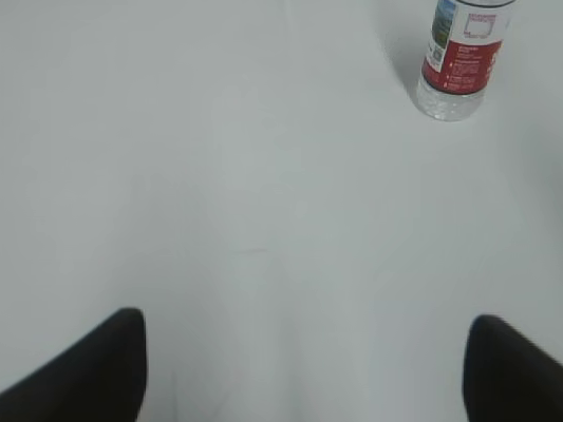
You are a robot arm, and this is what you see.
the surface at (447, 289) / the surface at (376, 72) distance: 10.4 in.
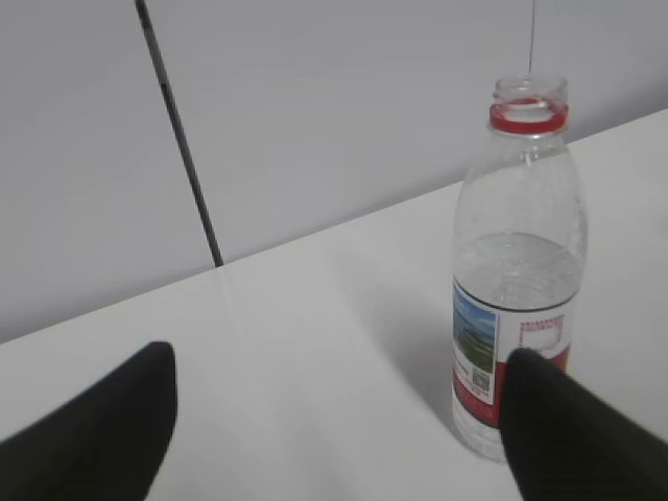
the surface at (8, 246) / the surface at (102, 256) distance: 2.9 in.
